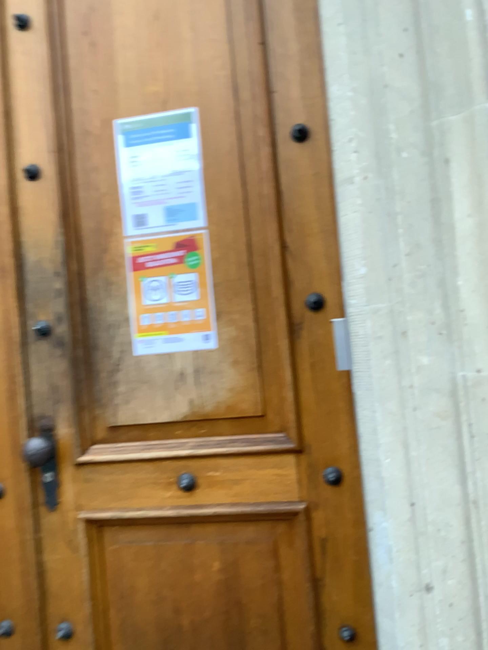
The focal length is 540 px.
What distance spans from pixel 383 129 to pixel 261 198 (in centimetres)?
47

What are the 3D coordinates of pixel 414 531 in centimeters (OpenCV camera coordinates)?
(27, 34, 85)

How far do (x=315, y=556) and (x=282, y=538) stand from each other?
3.4 inches

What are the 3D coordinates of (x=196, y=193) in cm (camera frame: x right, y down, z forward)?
(-12, -31, 134)

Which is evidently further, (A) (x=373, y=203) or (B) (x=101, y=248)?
(B) (x=101, y=248)

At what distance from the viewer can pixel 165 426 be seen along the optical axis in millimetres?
1349

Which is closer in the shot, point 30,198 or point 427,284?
point 427,284

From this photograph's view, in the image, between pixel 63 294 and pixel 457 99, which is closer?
pixel 457 99

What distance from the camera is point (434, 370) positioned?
33.2 inches

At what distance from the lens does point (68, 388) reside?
1.39m

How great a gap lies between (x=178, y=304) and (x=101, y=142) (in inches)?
18.9

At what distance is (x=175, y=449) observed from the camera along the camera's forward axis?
1.32 meters

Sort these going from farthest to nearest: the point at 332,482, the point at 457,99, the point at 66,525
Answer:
the point at 66,525 > the point at 332,482 > the point at 457,99

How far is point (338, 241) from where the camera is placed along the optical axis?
919 mm

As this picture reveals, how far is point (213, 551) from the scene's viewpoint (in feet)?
4.31

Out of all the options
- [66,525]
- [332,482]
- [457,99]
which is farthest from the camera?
[66,525]

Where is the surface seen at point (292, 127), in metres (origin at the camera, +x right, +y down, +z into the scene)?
(0.12, -0.46, 1.29)

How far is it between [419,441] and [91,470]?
86cm

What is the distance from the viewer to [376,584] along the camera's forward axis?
89 centimetres

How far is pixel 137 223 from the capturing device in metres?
1.37

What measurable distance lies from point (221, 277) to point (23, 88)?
0.74 metres

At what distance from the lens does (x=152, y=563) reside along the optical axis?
134cm

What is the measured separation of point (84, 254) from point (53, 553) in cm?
78
